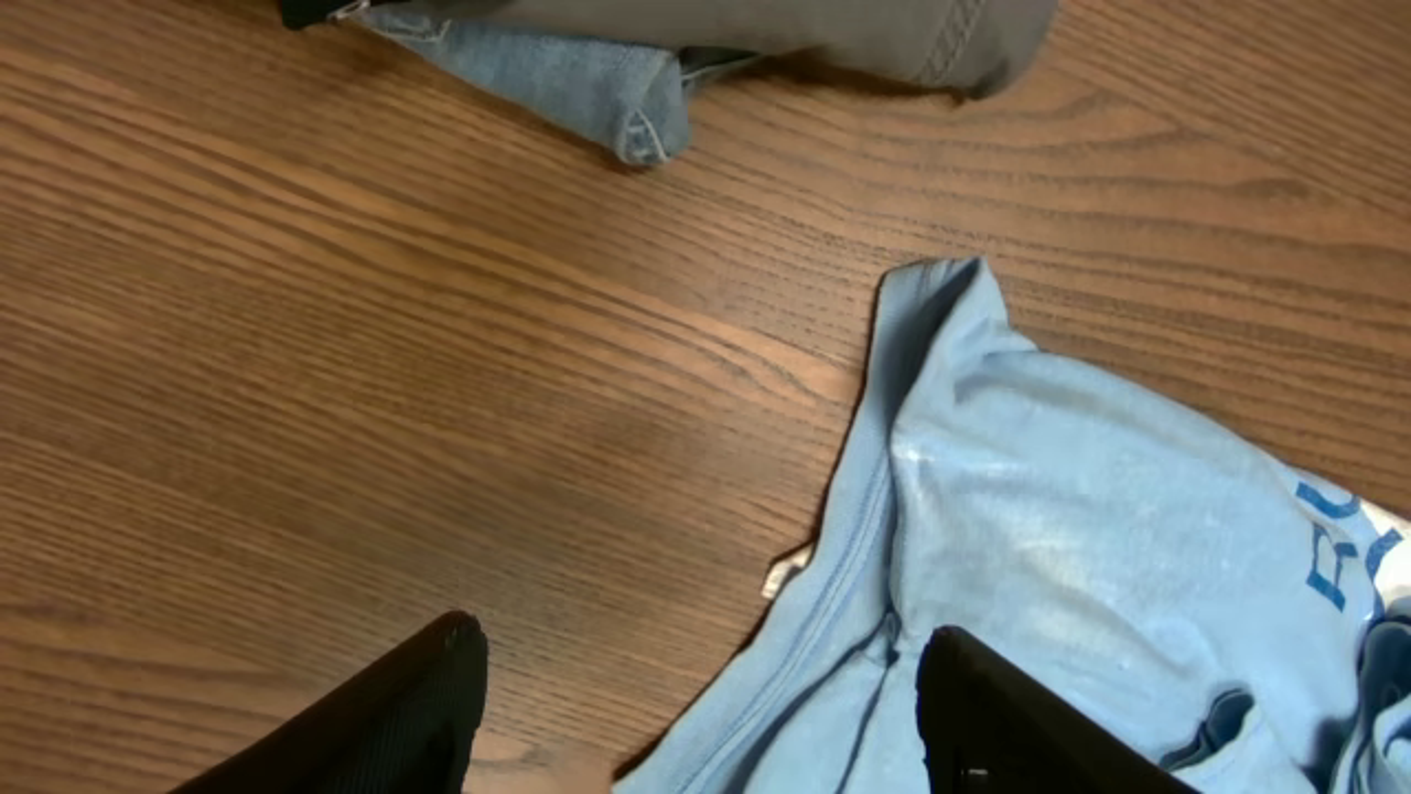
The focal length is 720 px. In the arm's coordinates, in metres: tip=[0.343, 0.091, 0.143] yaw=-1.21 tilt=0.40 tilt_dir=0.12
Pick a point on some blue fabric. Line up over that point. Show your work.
Blue fabric: at (609, 89)
Where the gripper would land: (661, 466)
Gap right in the image ≈ -0.017 m
Gap up in the image ≈ 0.111 m
Image right, in the arm's axes = (cos(yaw), sin(yaw)) = (cos(-1.21), sin(-1.21)) = (0.353, -0.936)
Image up, in the arm's axes = (-sin(yaw), cos(yaw)) = (0.936, 0.353)
Move = gap right × image right + gap up × image up = -0.017 × (0.353, -0.936) + 0.111 × (0.936, 0.353) = (0.098, 0.055) m
Goal = tip + move = (0.343, 0.091) + (0.098, 0.055) = (0.441, 0.146) m
Length of the move = √(0.098² + 0.055²) = 0.112 m
Lined up before the move (within 0.02 m)? 0.112 ≥ 0.02, so no
